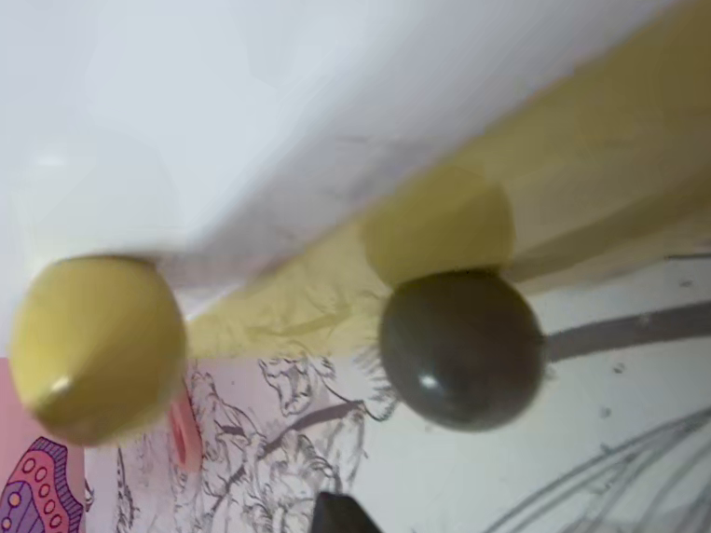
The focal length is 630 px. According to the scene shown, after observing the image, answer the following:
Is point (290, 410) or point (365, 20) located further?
point (290, 410)

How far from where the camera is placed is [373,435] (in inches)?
8.73

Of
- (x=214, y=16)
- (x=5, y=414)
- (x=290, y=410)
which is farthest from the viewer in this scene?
(x=5, y=414)

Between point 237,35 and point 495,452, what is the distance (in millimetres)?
154

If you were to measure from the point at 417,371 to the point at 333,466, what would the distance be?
12.3cm

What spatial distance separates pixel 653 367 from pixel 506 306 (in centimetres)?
3.7

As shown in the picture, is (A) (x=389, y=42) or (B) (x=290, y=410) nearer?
(A) (x=389, y=42)

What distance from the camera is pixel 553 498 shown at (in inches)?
6.70

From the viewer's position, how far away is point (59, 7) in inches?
1.55

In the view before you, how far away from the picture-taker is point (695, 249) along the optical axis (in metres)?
0.141

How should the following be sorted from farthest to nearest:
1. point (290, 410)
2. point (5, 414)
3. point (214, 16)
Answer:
point (5, 414) > point (290, 410) > point (214, 16)

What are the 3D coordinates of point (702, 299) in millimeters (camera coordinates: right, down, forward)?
(59, 4, 144)

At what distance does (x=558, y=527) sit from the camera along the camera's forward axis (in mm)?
169

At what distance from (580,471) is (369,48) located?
0.133m

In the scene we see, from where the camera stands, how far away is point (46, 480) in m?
0.629

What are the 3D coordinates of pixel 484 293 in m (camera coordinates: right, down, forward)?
(0.021, 0.004, 0.131)

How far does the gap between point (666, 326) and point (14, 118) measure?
0.132m

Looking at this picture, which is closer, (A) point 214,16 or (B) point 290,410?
(A) point 214,16

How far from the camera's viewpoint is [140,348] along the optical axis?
89mm

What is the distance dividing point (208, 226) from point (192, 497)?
0.296 meters

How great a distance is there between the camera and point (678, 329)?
0.147m

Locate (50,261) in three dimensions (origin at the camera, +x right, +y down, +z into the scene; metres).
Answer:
(-0.047, 0.000, 0.091)

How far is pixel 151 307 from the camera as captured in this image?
0.301 ft
